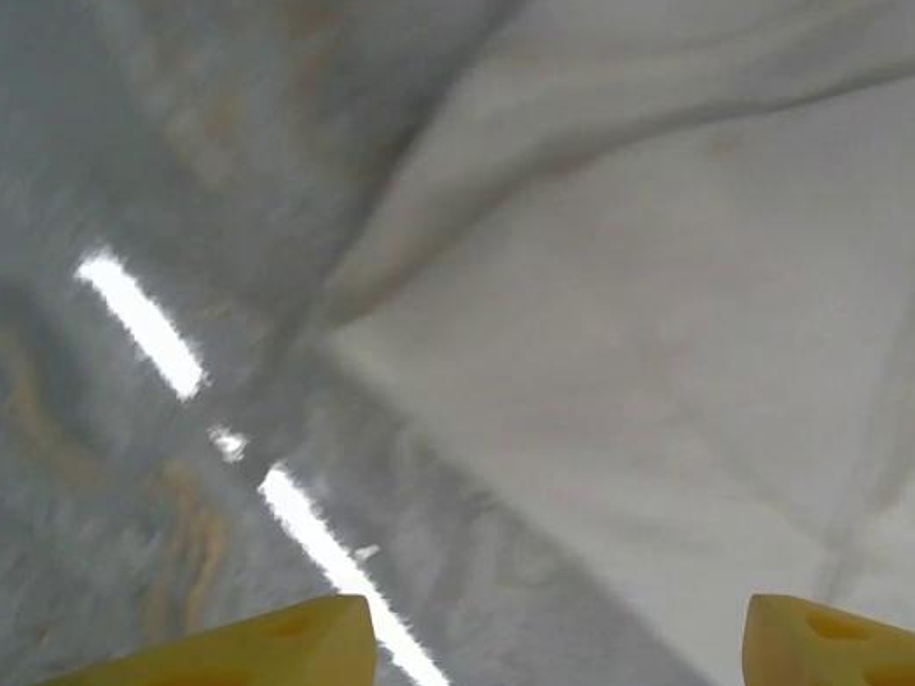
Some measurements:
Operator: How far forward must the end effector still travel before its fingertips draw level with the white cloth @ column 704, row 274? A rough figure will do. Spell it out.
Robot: eighty-eight millimetres
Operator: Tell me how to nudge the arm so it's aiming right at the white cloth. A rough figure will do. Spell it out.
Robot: thirty-five millimetres to the right and twenty-three millimetres up
